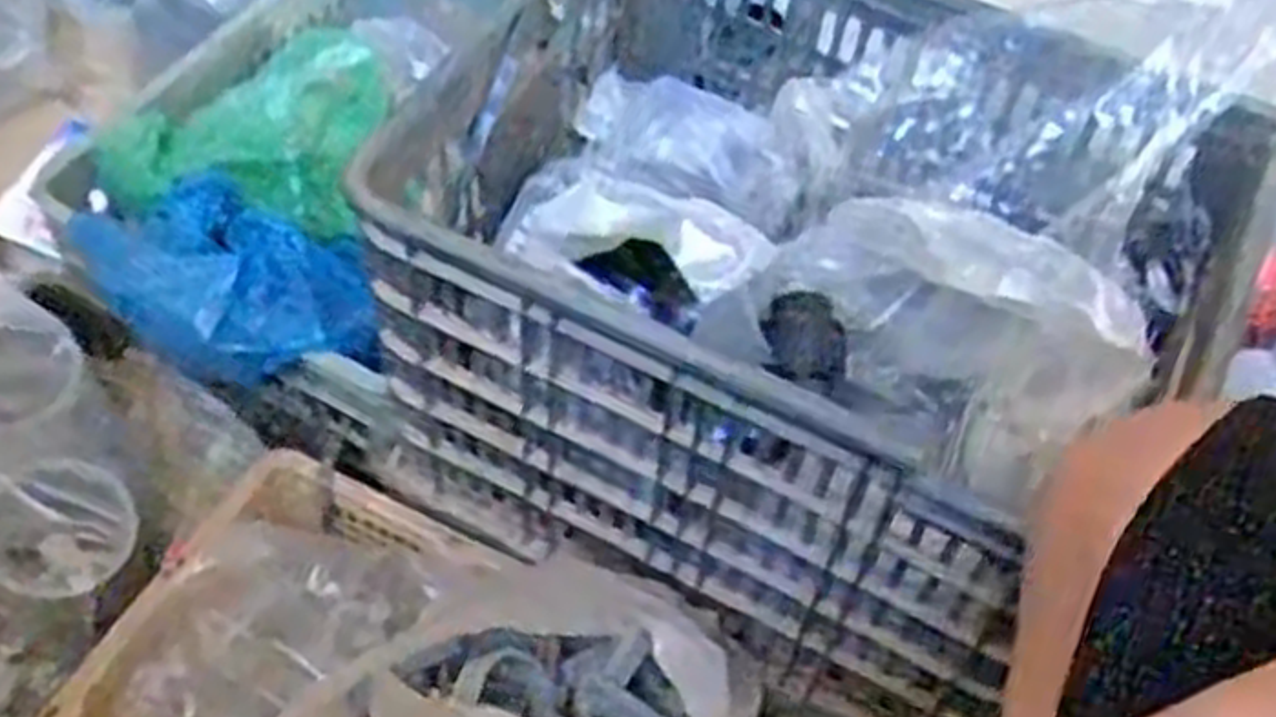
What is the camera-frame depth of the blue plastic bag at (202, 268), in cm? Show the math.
Edge pixels: (86, 279), (369, 281)
Real size across the view: about 21.1 cm
Size in pixels = sqrt((369 - 86)^2 + (281 - 279)^2) = 283 px
Focal length: about 1290 px
Depth = focal length * real size / size in pixels = 1290 * 21.1 / 283 = 96.2 cm
